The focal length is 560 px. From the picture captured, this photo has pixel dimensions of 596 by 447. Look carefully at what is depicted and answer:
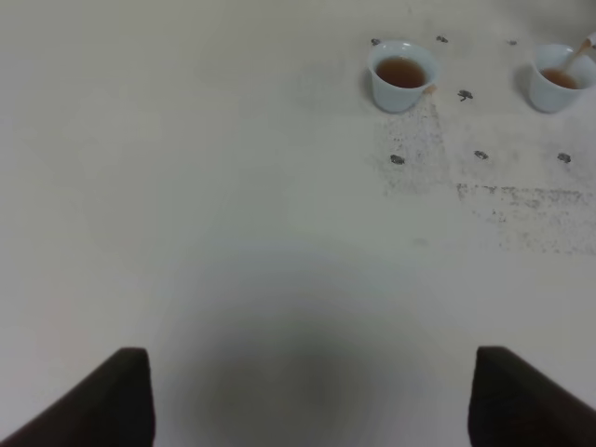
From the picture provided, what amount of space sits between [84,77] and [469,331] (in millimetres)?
365

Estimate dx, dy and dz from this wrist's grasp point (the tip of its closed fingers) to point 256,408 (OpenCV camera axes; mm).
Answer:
(-30, 75, 204)

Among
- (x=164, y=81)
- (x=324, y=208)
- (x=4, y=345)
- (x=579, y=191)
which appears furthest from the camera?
(x=164, y=81)

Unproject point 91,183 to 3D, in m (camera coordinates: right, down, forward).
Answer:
(-0.153, -0.031, 0.412)

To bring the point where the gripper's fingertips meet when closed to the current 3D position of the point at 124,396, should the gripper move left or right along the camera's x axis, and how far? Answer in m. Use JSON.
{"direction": "left", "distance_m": 0.033}

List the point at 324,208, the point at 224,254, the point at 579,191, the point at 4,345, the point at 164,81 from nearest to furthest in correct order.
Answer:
1. the point at 4,345
2. the point at 224,254
3. the point at 324,208
4. the point at 579,191
5. the point at 164,81

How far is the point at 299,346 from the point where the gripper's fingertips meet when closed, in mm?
233

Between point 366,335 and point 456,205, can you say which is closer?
point 366,335

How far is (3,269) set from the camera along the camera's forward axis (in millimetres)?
366

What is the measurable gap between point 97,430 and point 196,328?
269 millimetres

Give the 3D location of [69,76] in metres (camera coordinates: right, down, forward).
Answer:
(-0.195, -0.125, 0.475)

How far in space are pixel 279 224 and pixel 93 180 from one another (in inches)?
5.52

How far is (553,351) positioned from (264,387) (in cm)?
18.6

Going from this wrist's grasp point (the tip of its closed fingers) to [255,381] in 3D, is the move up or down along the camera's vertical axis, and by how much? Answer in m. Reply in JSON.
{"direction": "down", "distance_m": 0.062}

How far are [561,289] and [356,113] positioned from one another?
210 millimetres

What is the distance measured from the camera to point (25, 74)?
0.472 meters

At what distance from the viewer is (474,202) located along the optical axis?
0.432m

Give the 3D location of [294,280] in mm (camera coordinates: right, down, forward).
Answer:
(-6, 36, 379)

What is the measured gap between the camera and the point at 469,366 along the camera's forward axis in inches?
4.25

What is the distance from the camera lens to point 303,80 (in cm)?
49.5

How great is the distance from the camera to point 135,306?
358mm

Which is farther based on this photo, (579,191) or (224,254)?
(579,191)

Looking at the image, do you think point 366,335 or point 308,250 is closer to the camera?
point 366,335

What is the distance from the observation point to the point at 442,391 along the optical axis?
11.6cm

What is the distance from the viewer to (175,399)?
105mm

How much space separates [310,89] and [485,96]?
15.5 cm

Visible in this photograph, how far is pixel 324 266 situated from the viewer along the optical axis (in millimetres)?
388
